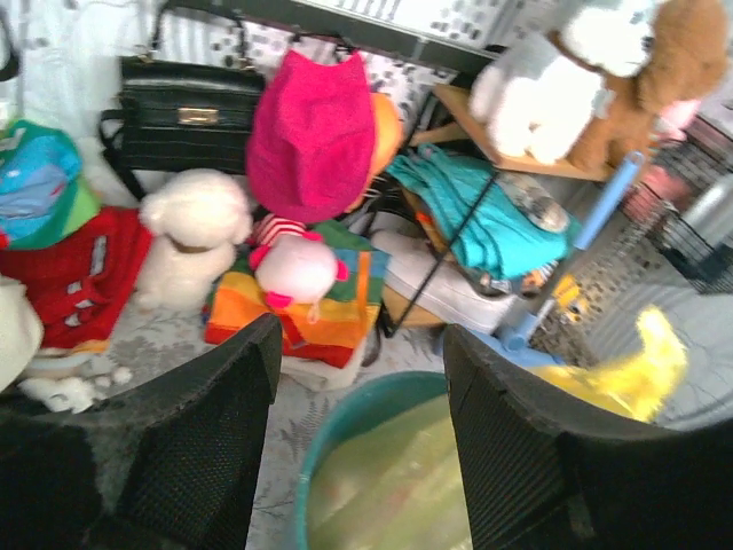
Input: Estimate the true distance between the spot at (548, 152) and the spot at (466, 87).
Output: 20.3 cm
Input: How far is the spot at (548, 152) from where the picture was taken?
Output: 57.2 cm
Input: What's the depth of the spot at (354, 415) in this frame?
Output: 37.0 cm
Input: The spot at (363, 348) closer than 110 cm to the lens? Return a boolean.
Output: true
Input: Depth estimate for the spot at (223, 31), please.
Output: 54.5 cm
